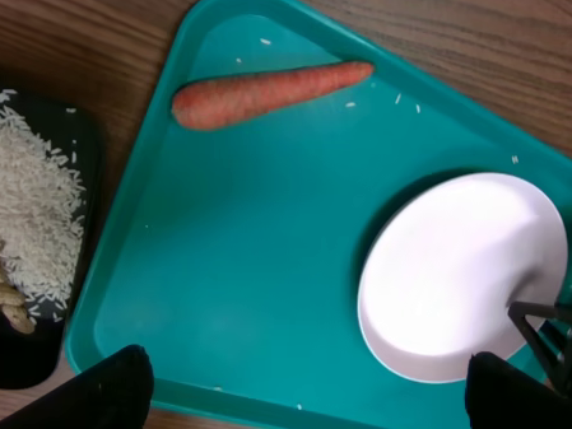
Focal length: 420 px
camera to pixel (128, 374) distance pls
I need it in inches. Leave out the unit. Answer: 3.3
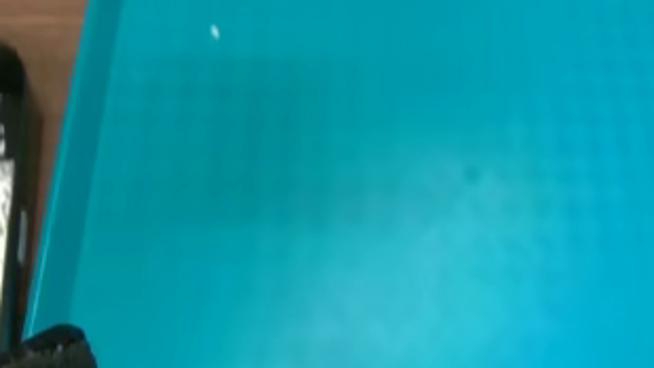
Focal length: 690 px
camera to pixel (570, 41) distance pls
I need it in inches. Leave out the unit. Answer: 15.4
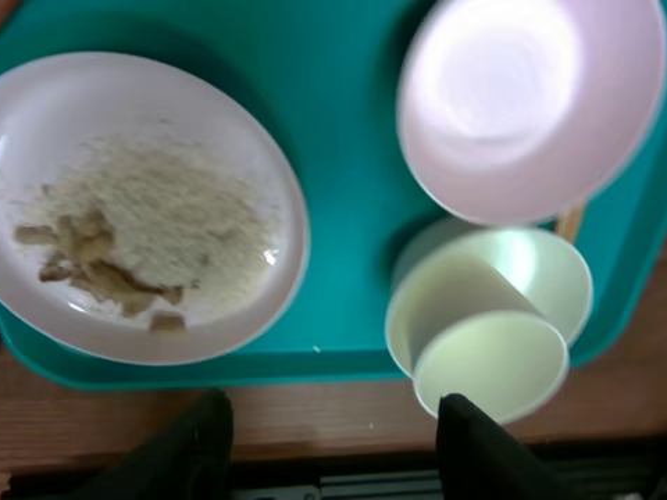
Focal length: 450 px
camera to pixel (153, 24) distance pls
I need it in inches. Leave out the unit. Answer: 8.3
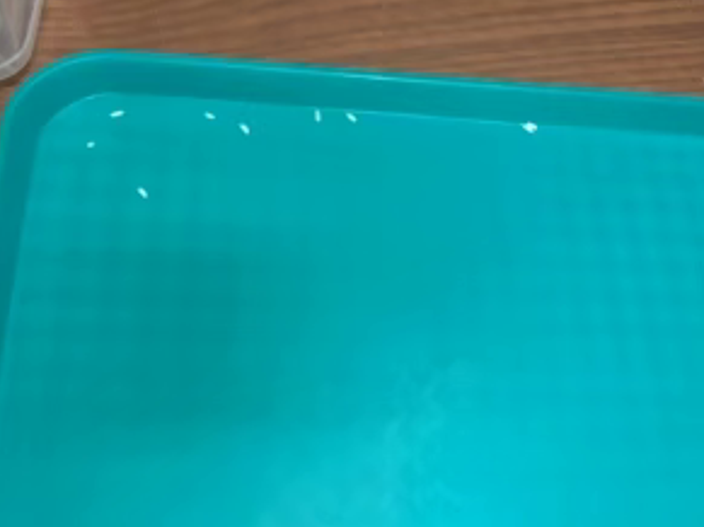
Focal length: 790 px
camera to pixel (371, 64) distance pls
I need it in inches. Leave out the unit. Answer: 17.1
